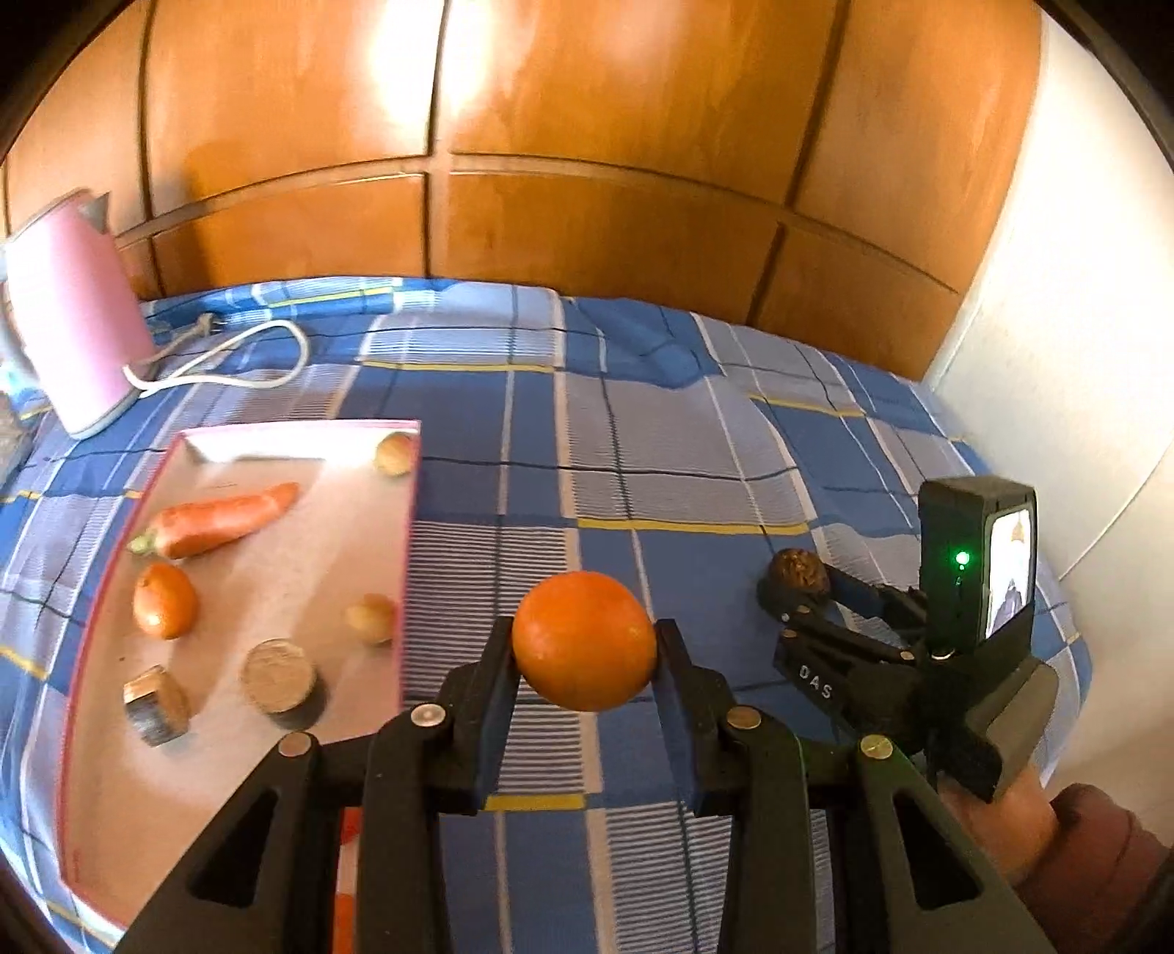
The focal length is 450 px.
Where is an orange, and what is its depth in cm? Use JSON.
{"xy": [585, 641], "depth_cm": 10.0}
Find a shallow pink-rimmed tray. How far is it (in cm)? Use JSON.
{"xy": [360, 518], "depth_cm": 23.3}
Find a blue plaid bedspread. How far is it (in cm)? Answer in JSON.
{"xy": [658, 448], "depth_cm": 31.9}
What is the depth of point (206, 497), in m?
0.216
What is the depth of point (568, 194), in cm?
37.2
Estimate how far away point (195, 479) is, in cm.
22.3
